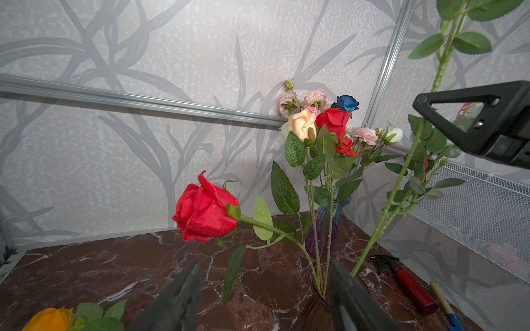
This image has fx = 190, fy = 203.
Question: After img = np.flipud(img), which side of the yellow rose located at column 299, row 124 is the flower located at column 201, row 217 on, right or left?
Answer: left

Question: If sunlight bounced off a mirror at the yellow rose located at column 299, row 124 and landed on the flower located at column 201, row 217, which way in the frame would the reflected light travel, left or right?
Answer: left

